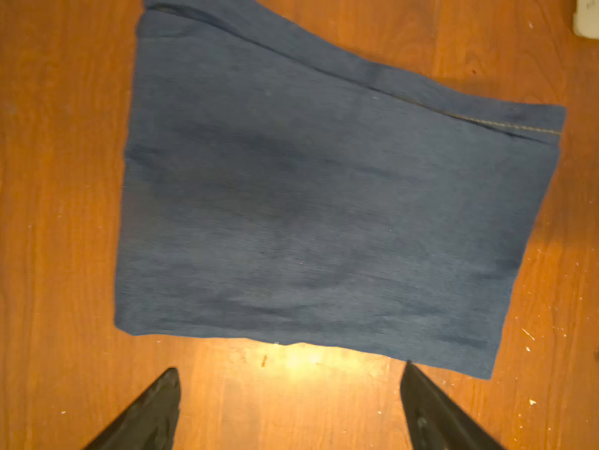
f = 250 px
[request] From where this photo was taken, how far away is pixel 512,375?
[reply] 0.272 meters
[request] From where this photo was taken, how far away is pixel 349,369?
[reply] 0.245 meters
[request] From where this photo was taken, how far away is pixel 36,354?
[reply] 0.205 meters
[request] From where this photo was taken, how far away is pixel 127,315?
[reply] 0.214 meters
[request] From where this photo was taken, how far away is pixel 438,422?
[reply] 0.069 meters
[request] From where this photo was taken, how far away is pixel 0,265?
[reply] 0.200 meters
